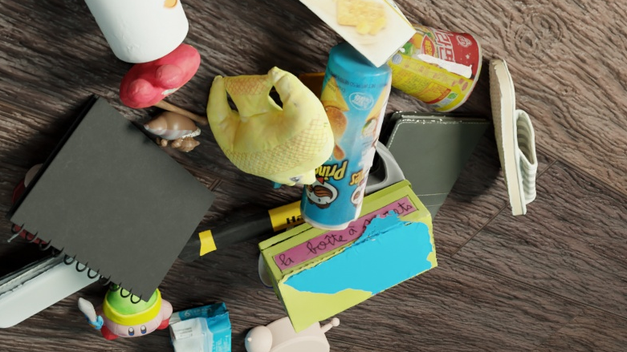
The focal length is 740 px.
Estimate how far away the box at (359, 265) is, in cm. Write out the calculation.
Endpoints: (273, 288), (431, 215)
Physical size: about 23.1 cm
Size in pixels = sqrt((431 - 273)^2 + (288 - 215)^2) = 174 px
Depth = focal length * physical size / size in pixels = 740 * 23.1 / 174 = 98.2 cm
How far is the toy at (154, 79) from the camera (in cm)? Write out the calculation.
Endpoints: (121, 100), (197, 50)
Physical size: about 9.2 cm
Size in pixels = sqrt((197 - 121)^2 + (100 - 50)^2) = 91 px
Depth = focal length * physical size / size in pixels = 740 * 9.2 / 91 = 74.8 cm
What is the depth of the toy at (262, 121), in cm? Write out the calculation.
Endpoints: (209, 126), (330, 126)
Physical size: about 13.6 cm
Size in pixels = 330 - 209 = 121 px
Depth = focal length * physical size / size in pixels = 740 * 13.6 / 121 = 83.2 cm
